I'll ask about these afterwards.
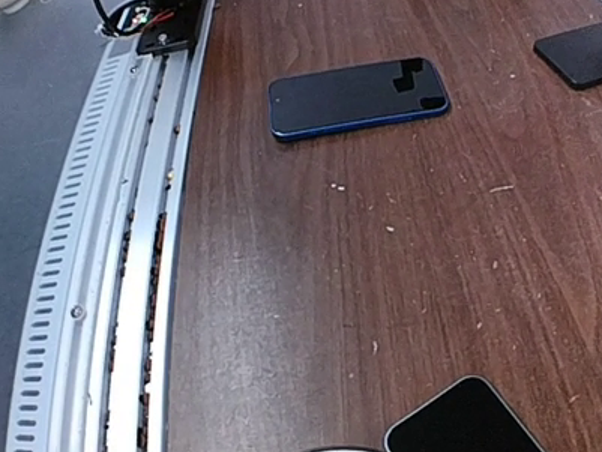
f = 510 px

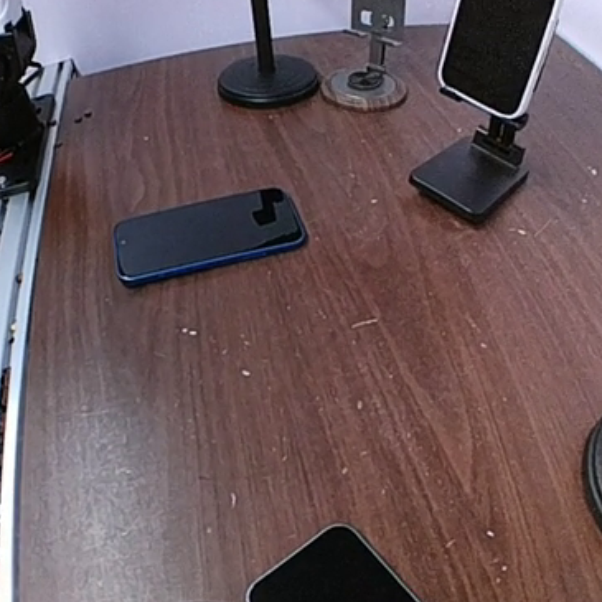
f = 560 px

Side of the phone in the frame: left.
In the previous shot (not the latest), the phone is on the right.
